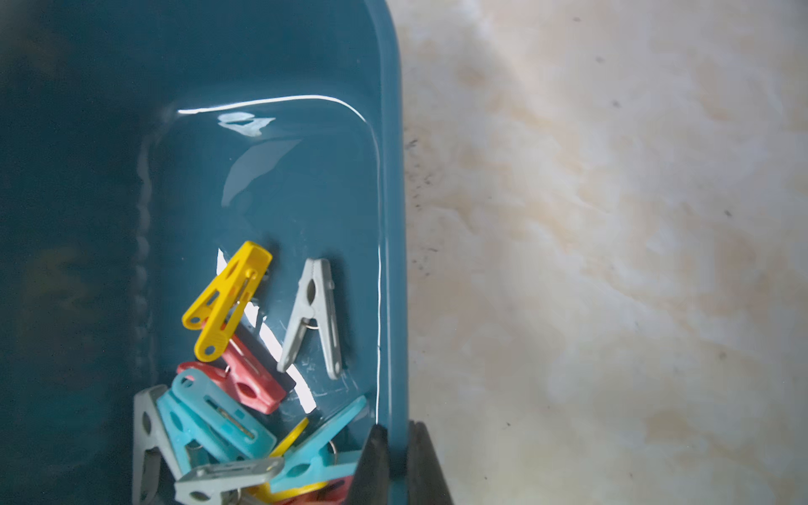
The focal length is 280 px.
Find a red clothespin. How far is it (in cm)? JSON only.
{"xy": [245, 381], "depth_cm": 13.9}
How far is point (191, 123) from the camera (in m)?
0.15
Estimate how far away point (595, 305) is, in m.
0.14
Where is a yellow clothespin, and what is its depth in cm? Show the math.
Pixel: (228, 291)
Opposite edges: (204, 290), (244, 310)
Size in the image = √((244 - 204)² + (310 - 290)²) = 45 px
True size ≈ 2.1 cm
Distance from the camera = focal length · true size / size in the image = 280 · 2.1 / 45 = 13.1 cm
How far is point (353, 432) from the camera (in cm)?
13.9
